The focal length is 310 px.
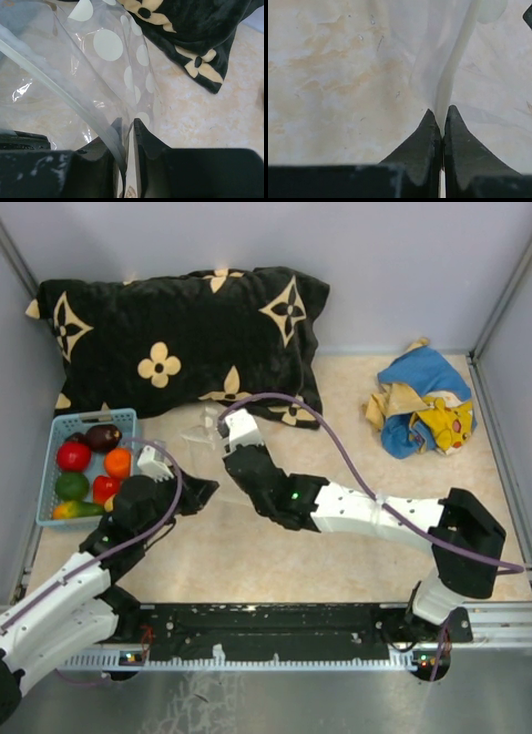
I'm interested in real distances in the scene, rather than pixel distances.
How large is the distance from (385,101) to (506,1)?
276mm

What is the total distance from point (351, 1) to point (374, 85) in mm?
87

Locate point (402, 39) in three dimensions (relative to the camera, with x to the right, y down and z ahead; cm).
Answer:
(0.3, -6.5, 33.5)

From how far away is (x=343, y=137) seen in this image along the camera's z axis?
0.284 metres

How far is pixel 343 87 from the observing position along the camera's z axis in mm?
291

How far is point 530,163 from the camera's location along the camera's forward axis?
424 mm

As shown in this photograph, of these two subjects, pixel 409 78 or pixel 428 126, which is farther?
pixel 409 78

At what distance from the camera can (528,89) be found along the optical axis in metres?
0.454

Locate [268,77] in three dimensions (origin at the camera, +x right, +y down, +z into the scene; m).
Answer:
(-0.104, -0.018, 0.259)

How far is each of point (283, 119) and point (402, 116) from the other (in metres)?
0.113

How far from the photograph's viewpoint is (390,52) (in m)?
0.325

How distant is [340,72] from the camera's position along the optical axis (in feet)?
0.958

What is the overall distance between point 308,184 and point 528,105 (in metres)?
0.461

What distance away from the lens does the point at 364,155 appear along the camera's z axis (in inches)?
11.51

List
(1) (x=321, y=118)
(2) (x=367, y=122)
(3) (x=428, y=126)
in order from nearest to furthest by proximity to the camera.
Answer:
1. (3) (x=428, y=126)
2. (1) (x=321, y=118)
3. (2) (x=367, y=122)

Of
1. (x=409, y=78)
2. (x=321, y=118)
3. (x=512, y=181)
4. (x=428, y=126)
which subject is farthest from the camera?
(x=409, y=78)

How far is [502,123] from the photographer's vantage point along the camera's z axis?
1.338 feet

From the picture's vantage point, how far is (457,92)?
0.376 meters

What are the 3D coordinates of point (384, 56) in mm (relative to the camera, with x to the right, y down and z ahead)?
(-15, -45, 320)

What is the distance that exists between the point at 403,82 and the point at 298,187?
0.293 m

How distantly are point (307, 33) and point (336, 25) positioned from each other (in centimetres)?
2.9

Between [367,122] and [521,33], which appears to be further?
[521,33]

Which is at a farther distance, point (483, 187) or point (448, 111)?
point (448, 111)
